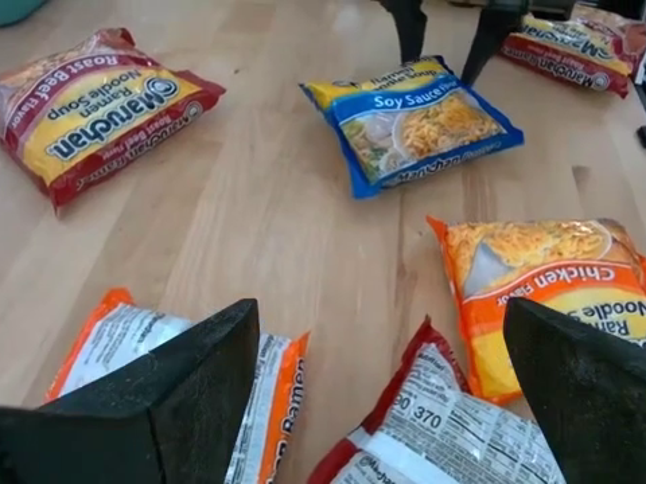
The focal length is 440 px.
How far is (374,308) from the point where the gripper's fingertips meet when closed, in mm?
158

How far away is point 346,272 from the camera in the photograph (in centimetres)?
27.8

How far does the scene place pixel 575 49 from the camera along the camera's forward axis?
39.4 cm

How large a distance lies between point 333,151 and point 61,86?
0.629 ft

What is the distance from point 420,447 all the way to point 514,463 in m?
0.04

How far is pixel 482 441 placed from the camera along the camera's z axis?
0.597ft

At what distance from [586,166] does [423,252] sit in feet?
0.58

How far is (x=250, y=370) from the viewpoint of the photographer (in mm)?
100

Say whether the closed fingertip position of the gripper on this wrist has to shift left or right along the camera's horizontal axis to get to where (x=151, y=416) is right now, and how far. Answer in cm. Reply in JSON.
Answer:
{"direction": "left", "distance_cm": 3.9}

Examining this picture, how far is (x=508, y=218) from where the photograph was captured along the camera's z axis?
1.023ft

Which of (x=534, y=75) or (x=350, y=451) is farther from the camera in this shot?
(x=534, y=75)

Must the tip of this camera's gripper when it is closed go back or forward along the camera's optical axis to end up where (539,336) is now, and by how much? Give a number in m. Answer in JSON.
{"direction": "back", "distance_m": 0.022}

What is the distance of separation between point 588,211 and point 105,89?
0.36 m

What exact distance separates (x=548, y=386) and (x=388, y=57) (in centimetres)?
39.6

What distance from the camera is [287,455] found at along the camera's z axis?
0.706ft

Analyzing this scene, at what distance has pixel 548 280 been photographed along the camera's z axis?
0.798ft

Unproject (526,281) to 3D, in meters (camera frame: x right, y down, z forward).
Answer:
(0.117, 0.023, 0.244)

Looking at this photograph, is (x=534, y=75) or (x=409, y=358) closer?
(x=409, y=358)

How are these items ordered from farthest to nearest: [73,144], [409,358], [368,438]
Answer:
[73,144] → [409,358] → [368,438]

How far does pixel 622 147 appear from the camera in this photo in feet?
1.20

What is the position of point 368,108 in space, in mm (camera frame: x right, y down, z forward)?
(33, -96, 312)

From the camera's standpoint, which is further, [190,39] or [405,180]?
[190,39]

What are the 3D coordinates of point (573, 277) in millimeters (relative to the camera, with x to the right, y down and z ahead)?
(144, 21, 242)

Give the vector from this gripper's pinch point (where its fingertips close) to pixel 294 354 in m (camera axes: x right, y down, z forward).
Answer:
(-0.030, 0.037, 0.114)

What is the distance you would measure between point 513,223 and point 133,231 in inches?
9.56

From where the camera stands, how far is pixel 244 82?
38.2 centimetres

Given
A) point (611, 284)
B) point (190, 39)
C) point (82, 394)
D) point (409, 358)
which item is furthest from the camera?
point (190, 39)
